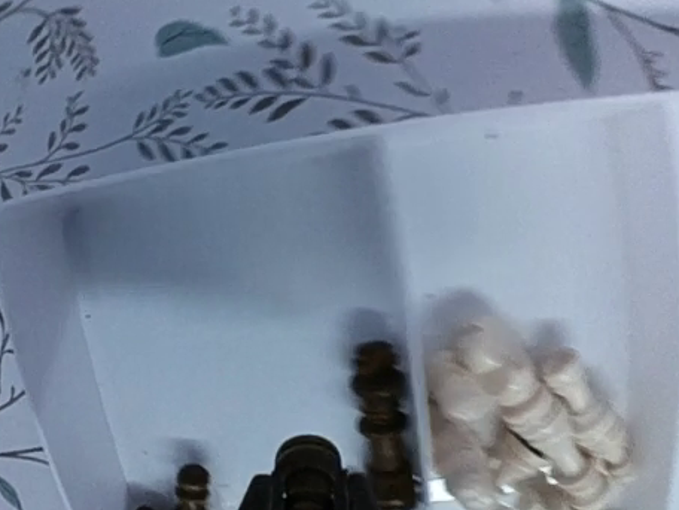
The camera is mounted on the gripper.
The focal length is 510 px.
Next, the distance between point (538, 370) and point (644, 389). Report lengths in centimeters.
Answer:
around 4.8 cm
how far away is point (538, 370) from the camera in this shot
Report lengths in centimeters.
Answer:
around 14.8 cm
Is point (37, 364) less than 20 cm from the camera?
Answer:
yes
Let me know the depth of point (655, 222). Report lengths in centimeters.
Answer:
around 14.9 cm
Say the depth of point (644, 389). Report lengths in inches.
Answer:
around 6.1 in
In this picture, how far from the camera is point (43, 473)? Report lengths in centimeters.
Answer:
around 15.7 cm
